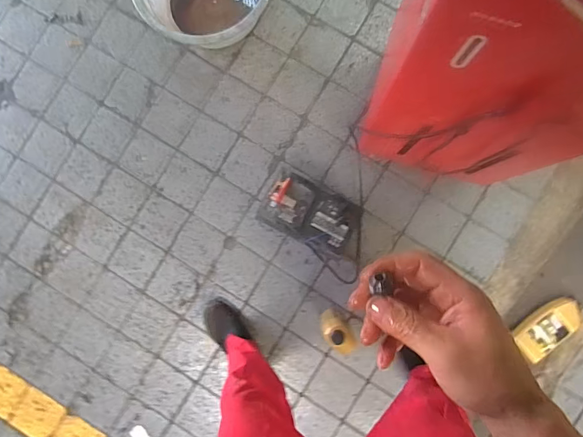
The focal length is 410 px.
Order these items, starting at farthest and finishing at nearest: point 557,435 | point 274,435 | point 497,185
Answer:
point 497,185 > point 274,435 > point 557,435

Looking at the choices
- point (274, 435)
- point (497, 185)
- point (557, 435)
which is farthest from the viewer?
point (497, 185)

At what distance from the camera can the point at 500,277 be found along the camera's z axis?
1.279 metres

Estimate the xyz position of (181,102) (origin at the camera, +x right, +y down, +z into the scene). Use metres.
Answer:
(-0.367, -0.387, 1.367)

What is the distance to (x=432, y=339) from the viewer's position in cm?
28.5

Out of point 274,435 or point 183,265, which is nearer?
point 274,435

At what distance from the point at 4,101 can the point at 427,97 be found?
4.526ft

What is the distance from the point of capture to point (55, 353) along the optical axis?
52.86 inches

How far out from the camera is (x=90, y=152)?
53.98 inches

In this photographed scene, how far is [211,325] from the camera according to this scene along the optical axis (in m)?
1.288

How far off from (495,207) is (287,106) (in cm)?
74.7

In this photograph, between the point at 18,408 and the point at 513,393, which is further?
the point at 18,408

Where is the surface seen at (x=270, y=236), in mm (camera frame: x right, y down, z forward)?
(-69, 58, 1327)

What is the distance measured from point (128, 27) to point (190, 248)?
0.780 meters

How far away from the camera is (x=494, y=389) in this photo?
27.0 centimetres

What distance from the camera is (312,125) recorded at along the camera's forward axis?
4.408 feet

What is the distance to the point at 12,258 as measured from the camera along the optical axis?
53.91 inches

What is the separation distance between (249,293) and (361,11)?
100.0 centimetres

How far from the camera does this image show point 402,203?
1.308m

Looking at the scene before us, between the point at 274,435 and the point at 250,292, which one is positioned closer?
the point at 274,435

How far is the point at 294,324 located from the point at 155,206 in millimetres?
604

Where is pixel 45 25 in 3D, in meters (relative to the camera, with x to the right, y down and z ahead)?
(-0.839, -0.659, 1.395)

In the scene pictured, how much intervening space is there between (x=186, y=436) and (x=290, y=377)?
0.390 m
